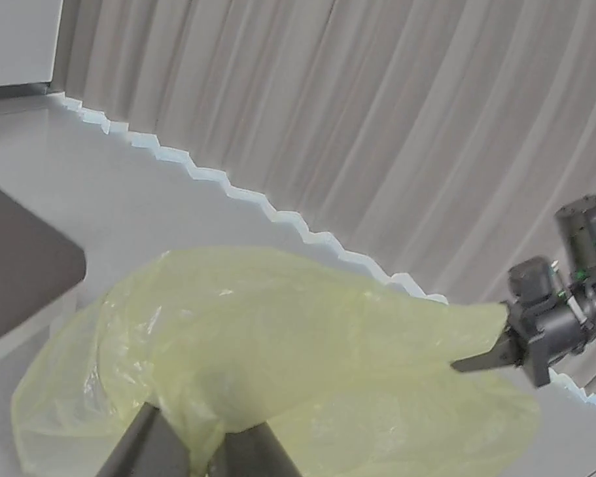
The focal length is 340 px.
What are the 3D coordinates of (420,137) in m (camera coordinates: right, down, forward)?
(0.479, -0.368, 1.281)

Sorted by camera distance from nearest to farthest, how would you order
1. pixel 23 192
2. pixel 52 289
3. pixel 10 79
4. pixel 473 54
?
pixel 52 289, pixel 23 192, pixel 473 54, pixel 10 79

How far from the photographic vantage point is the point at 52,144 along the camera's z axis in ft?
4.044

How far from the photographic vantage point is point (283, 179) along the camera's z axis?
1516 mm

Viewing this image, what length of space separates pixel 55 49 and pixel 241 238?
1694 mm

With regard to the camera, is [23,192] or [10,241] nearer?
[10,241]

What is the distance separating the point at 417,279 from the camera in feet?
5.014

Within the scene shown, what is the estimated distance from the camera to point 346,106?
1.360 m

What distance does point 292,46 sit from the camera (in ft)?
4.143

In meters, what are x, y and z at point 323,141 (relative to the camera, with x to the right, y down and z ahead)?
(0.119, -0.403, 1.430)

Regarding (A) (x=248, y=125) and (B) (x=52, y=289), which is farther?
(A) (x=248, y=125)

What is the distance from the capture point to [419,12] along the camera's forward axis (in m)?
1.105

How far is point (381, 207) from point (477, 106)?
21.03 inches

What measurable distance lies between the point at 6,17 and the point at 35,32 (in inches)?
8.66

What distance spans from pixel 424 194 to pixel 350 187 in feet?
0.980

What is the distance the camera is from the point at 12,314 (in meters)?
0.230

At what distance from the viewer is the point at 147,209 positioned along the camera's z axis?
1.191 m

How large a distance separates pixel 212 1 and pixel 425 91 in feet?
3.236

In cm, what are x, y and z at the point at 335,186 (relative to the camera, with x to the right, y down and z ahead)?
(16.3, -21.4, 144.4)

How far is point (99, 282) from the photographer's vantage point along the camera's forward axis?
2.695ft

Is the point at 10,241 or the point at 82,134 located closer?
the point at 10,241

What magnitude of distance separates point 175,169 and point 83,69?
0.894 metres

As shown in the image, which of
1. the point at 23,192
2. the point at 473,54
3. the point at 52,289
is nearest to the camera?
the point at 52,289
